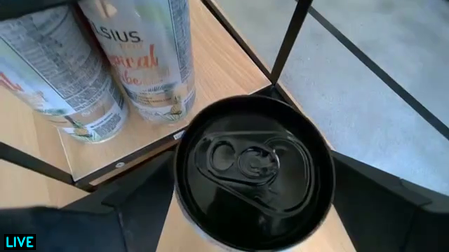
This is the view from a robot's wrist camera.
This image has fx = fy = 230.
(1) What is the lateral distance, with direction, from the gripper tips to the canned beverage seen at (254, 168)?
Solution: 0.1 in right
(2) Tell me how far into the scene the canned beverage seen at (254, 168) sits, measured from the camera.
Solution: Approximately 3.8 in
